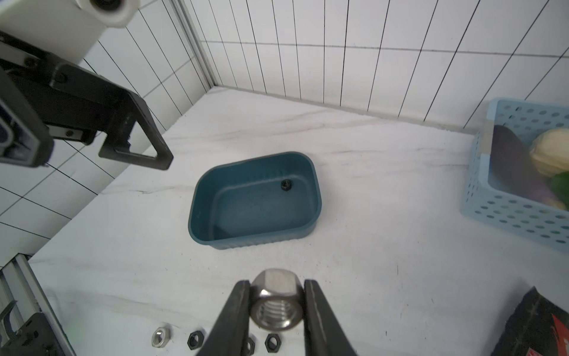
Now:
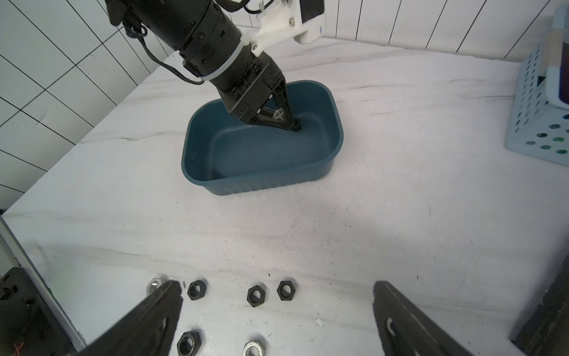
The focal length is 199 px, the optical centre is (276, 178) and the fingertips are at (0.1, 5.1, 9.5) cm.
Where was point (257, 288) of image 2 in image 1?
[249, 340]
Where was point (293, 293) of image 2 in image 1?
[279, 346]
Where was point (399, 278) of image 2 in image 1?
[370, 333]
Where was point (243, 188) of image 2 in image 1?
[239, 244]
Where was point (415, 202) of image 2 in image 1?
[385, 261]
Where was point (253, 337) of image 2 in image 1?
out of view
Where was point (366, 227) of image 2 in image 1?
[343, 283]
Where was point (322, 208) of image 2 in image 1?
[306, 264]
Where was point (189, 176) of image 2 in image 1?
[194, 236]
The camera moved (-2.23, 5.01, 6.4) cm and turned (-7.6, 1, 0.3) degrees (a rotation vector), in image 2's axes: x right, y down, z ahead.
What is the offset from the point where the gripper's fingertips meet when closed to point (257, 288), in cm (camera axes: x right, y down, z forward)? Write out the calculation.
Same point in image 1: (249, 340)
Lens distortion: small, but non-square pixels can throw off triangulation
Depth: about 25.5 cm
Right of the camera: about -2.4 cm
Down from the camera: about 13.1 cm
Offset = (right, down, depth) - fingertips = (-2.4, 13.1, 25.5) - (0.1, 5.1, 9.5) = (-2.5, 8.0, 16.0) cm
If I closed now, would that point be between the fingertips? no
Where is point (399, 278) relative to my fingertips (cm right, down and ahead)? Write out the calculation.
Same point in image 1: (370, 333)
Lens distortion: small
Without the rotation = (370, 333) rotated by (7.6, -1, -0.3) degrees = (359, 293)
Parallax in x = 359 - 399 = -40 px
Pixels from centre = 359 - 276 = 83 px
Depth = (focal length * move right - pixels from centre * move ahead) / parallax = (199 * (-2.23) - 83 * 6.4) / (-40) = (-443.77 - 531.2) / (-40) = -974.97 / (-40) = 24.4 cm
Right of the camera: about 15.0 cm
Down from the camera: about 11.4 cm
Offset = (right, down, depth) - fingertips = (15.0, 11.4, 24.4) - (0.1, 5.1, 9.5) = (14.9, 6.3, 14.9) cm
If I closed now, would that point be between the fingertips? no
